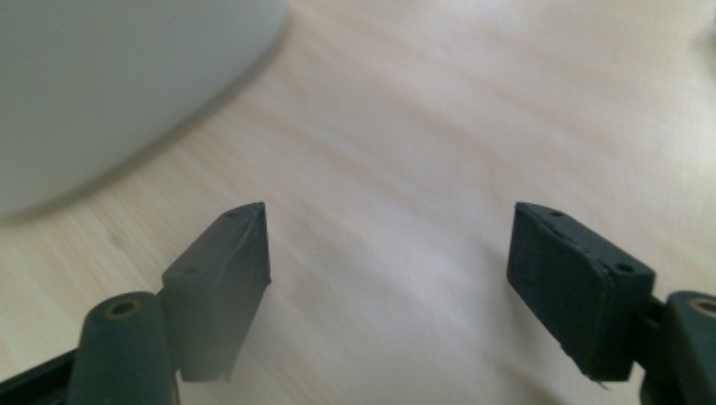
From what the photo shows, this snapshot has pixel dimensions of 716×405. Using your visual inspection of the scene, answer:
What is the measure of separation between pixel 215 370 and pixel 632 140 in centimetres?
16.1

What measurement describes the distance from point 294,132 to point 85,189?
0.089 metres

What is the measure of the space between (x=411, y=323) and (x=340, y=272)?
0.093 ft

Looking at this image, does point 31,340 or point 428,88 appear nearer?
point 31,340

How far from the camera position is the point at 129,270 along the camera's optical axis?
130mm

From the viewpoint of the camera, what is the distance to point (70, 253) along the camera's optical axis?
13.6 centimetres

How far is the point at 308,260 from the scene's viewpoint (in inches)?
4.99

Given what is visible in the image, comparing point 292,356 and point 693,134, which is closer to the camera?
point 292,356

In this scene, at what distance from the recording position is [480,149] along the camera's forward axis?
14.5 cm

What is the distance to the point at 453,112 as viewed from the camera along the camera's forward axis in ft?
0.511

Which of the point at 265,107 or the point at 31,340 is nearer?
the point at 31,340

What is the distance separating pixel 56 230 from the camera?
14.1cm

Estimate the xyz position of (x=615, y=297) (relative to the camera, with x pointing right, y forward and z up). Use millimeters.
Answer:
(44, 62, -16)

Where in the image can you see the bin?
[110,91]

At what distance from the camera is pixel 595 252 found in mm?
68

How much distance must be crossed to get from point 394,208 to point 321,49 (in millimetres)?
98

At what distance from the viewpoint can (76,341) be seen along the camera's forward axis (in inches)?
4.62

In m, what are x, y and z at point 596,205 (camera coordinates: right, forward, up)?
(0.084, 0.128, -0.001)
